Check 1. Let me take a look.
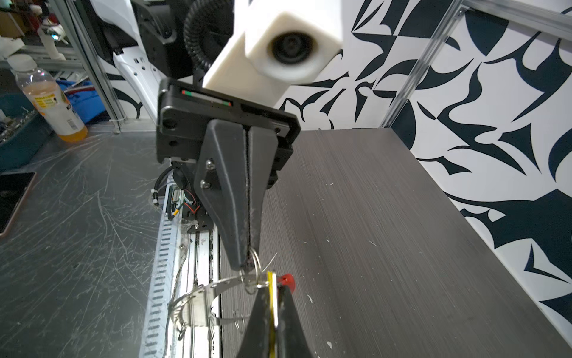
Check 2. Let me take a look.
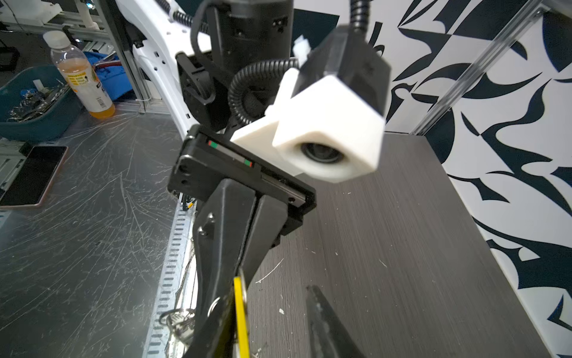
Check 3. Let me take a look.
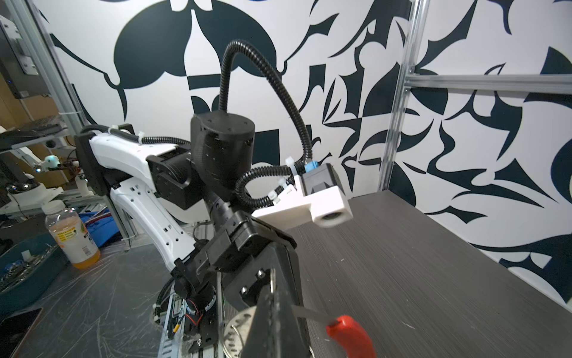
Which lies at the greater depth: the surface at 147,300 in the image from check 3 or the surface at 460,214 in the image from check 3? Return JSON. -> {"value": "surface at 460,214 in the image from check 3"}
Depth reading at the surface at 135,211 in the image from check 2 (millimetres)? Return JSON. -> {"value_mm": 467}
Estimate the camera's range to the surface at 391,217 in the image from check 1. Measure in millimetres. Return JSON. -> {"value_mm": 561}
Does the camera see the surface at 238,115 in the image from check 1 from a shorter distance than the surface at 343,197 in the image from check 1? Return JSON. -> {"value": true}
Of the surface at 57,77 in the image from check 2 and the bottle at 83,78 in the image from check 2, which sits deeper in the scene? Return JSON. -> {"value": "surface at 57,77 in the image from check 2"}
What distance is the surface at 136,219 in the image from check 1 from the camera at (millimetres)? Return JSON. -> {"value_mm": 458}
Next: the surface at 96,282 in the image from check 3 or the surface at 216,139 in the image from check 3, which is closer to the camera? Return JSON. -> {"value": "surface at 216,139 in the image from check 3"}
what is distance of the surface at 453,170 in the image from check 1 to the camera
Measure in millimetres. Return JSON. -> {"value_mm": 649}
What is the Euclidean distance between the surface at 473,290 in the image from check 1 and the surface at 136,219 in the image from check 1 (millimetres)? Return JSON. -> {"value_mm": 797}
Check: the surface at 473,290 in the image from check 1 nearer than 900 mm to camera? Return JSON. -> {"value": true}
